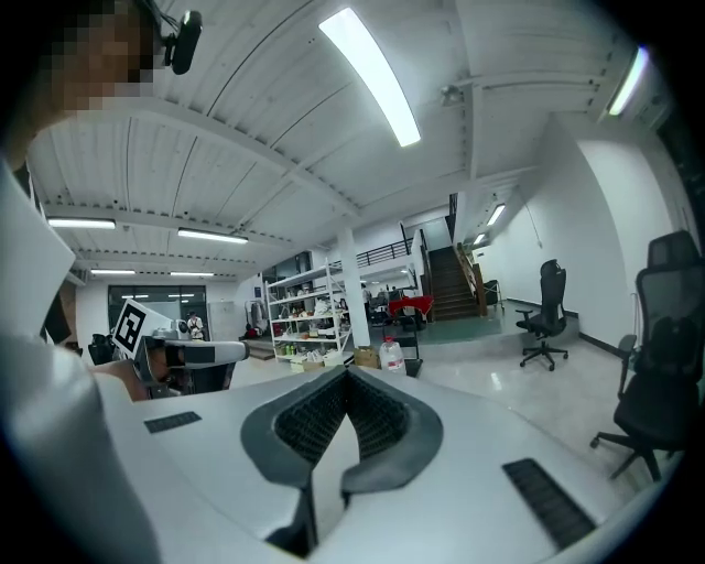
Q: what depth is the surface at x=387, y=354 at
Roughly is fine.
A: 1.8 metres
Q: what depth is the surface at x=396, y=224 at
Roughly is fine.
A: 8.4 metres
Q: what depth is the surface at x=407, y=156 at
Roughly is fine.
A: 1.8 metres
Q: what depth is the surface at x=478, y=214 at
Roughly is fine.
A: 3.5 metres
